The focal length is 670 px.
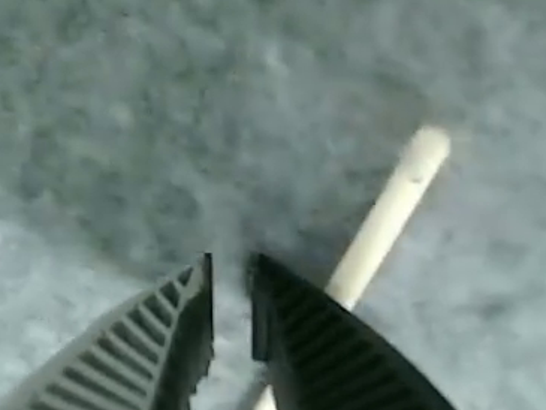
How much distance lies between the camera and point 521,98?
0.13 meters

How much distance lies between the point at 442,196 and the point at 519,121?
0.84 inches

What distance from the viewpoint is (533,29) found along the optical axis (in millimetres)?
127

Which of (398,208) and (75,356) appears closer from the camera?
(75,356)

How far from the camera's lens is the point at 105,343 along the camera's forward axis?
0.342ft

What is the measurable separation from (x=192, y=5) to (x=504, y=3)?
0.06 metres

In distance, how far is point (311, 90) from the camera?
0.447 ft

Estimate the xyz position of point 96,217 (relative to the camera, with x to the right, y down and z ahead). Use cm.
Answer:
(-4.0, 0.3, 15.3)

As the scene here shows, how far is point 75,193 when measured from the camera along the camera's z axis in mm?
151

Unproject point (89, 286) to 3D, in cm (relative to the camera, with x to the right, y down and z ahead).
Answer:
(-4.4, 1.9, 16.1)

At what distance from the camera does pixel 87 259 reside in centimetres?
15.8

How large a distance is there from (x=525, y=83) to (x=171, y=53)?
0.230 feet

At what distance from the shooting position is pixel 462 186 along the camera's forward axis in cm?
14.0

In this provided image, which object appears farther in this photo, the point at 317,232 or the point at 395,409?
the point at 317,232

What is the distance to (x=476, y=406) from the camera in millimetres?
160

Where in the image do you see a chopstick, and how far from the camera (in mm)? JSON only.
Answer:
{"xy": [392, 204], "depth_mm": 140}

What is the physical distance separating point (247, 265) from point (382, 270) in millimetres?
31
